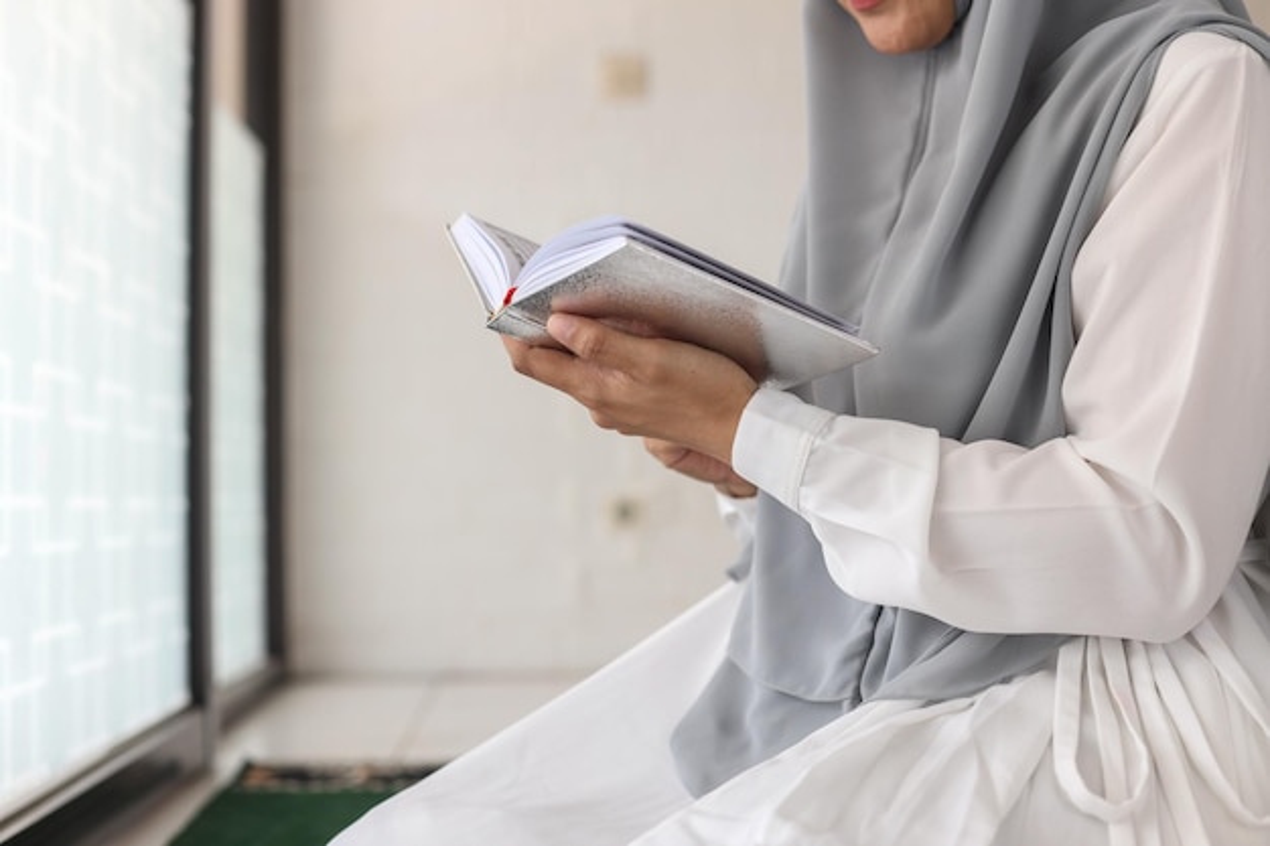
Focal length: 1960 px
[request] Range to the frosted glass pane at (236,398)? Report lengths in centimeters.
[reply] approx. 294.6 cm
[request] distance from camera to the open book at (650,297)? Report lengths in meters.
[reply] approx. 1.108 m
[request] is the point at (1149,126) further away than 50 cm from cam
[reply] yes
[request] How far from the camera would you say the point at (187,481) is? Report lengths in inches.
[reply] approx. 95.6 in
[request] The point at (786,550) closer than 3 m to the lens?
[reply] yes
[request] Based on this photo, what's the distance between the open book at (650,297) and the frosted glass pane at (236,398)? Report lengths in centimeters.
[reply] approx. 193.6 cm
